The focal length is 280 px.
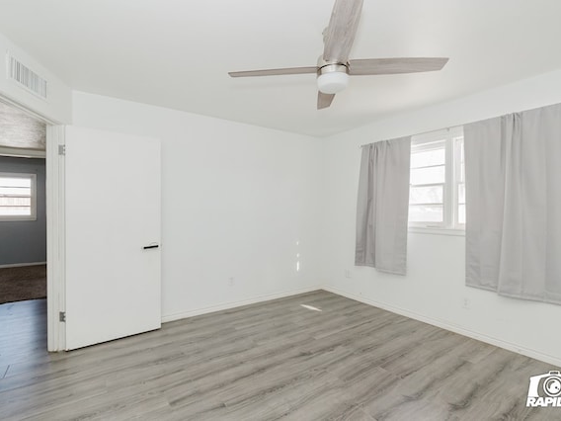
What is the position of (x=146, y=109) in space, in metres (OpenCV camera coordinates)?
(-1.57, -1.19, 3.18)

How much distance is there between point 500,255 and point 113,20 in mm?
3813

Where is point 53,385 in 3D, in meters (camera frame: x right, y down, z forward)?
(-1.74, 1.34, 2.04)

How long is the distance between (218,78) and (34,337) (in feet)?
10.7

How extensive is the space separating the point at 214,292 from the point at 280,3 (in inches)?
127

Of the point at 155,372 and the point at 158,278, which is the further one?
the point at 158,278

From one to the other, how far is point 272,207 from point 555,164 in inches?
121

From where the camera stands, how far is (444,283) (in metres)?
3.31

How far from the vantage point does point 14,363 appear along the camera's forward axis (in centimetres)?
231

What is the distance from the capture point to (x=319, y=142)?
4.84 m

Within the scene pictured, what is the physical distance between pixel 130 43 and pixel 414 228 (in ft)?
11.5

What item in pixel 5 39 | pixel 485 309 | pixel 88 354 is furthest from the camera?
pixel 485 309

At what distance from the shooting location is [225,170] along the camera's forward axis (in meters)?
3.79

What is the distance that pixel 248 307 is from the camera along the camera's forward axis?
3.85m

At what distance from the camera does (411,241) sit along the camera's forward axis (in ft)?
11.8

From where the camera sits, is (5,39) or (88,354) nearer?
(5,39)

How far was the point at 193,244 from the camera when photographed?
352 cm

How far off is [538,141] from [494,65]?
82 centimetres

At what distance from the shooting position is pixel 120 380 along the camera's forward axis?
2.14 m

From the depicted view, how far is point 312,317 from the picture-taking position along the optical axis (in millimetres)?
3524

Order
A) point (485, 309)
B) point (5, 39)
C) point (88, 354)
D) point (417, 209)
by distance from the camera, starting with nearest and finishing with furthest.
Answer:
1. point (5, 39)
2. point (88, 354)
3. point (485, 309)
4. point (417, 209)

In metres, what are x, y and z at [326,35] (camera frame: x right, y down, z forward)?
(0.24, -0.92, 1.48)
